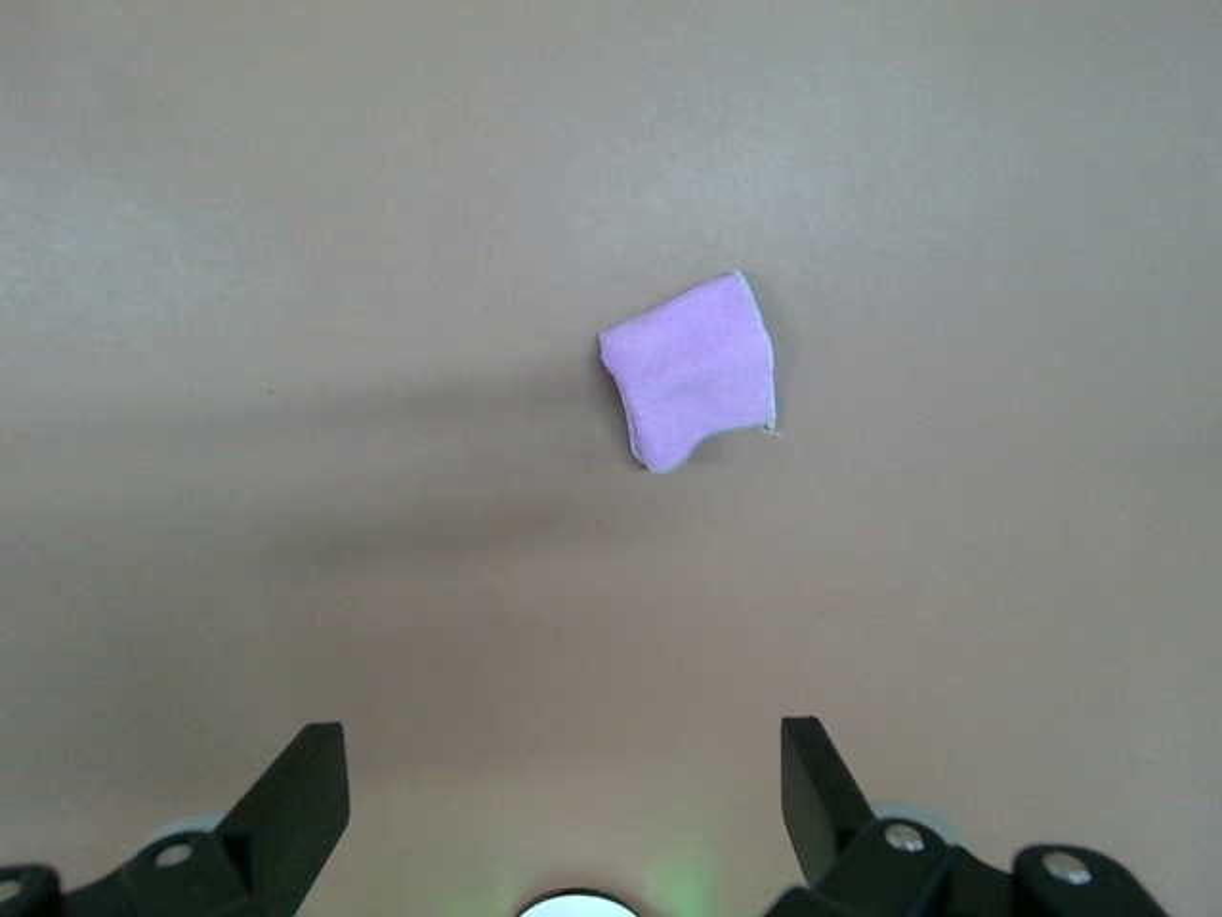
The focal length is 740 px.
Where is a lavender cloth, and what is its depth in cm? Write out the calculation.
Position in the image: (690, 363)
Edges: (624, 403), (770, 341)
Size in the image = sqrt((770 - 624)^2 + (403 - 341)^2) = 159 px
Real size ≈ 11.5 cm
Distance from the camera = focal length * real size / size in the image = 740 * 11.5 / 159 = 53.5 cm
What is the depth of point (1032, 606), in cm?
61.6
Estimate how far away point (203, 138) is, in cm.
52.9
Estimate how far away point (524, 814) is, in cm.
66.7
